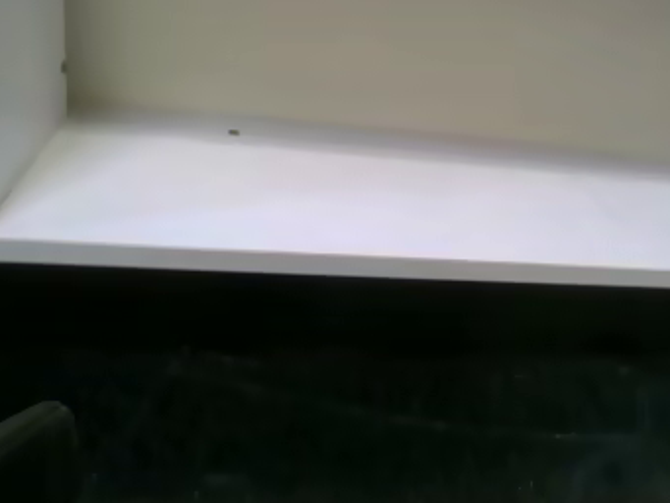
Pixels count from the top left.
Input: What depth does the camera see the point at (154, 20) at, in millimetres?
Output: Somewhere near 459 mm.
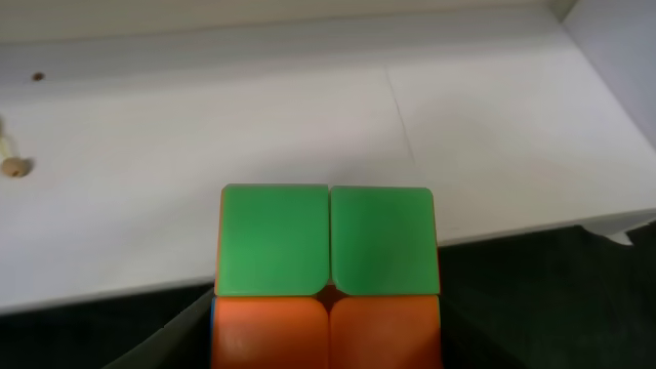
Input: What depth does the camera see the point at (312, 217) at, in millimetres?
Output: Somewhere near 84 mm.
